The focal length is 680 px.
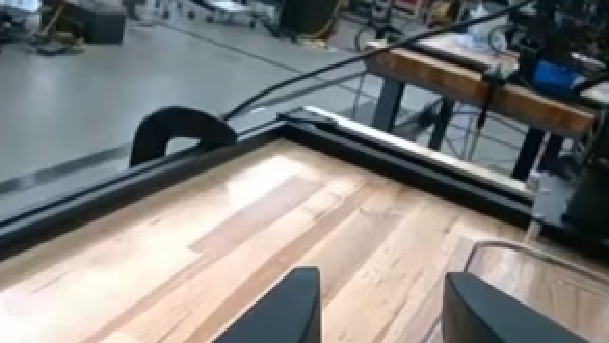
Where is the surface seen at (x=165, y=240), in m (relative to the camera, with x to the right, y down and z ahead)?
(-0.104, 0.052, 0.508)

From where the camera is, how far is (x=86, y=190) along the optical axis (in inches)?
20.88

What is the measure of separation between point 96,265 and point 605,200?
20.58 inches

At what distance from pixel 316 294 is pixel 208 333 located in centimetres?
33.1

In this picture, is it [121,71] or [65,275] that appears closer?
[65,275]

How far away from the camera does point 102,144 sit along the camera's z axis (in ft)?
10.53

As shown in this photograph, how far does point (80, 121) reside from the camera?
338.9 cm

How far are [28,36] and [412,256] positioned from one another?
171.87 inches

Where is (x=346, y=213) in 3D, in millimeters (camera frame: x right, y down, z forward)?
(41, 41, 659)

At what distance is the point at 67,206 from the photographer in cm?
49.1

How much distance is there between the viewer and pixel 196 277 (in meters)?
0.47

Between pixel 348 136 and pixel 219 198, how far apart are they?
0.978ft

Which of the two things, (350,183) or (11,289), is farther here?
(350,183)

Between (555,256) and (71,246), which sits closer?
(71,246)

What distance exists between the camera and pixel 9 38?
4294 millimetres

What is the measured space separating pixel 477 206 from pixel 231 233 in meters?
0.34

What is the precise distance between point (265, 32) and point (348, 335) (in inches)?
190.21

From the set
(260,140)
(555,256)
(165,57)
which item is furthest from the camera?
(165,57)

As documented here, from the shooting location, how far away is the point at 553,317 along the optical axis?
0.56 m

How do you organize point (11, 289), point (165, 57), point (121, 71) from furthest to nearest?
1. point (165, 57)
2. point (121, 71)
3. point (11, 289)

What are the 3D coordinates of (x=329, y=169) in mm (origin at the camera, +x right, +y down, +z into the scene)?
(29, -2, 774)

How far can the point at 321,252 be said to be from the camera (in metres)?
0.56

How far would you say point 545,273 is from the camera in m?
0.65
